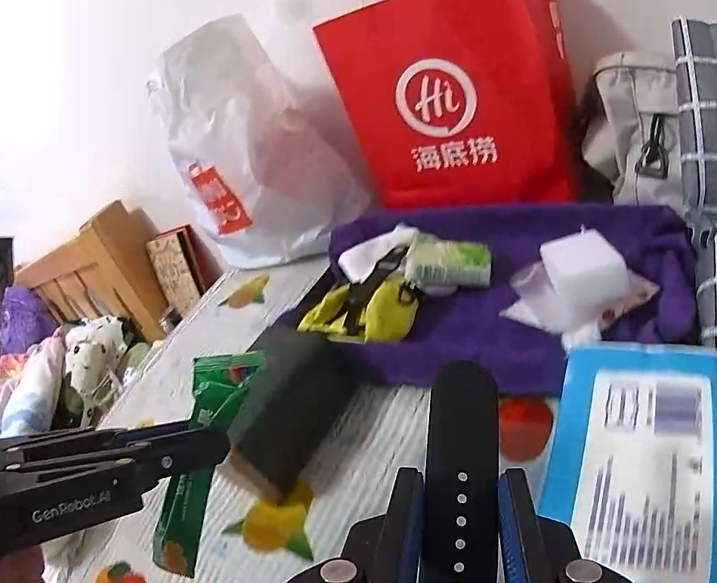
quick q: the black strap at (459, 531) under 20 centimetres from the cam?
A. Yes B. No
A.
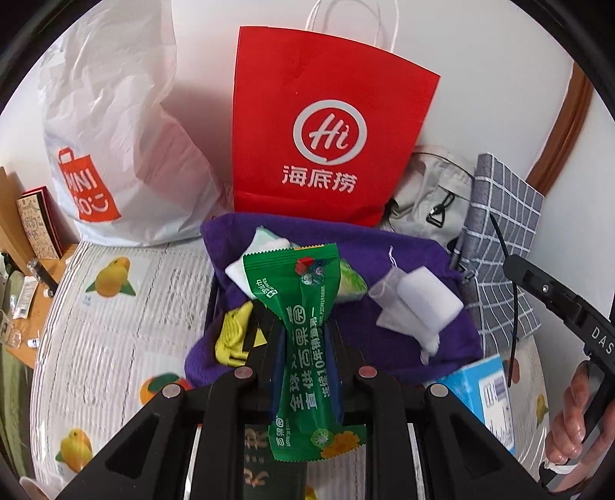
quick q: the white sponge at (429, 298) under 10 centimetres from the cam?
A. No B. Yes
A.
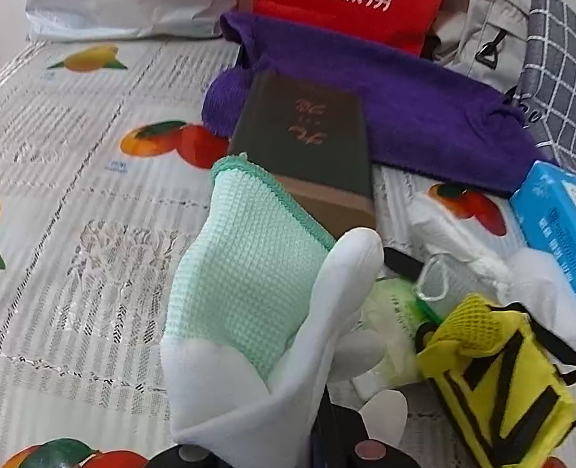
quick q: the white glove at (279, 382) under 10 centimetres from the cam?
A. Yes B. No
A.
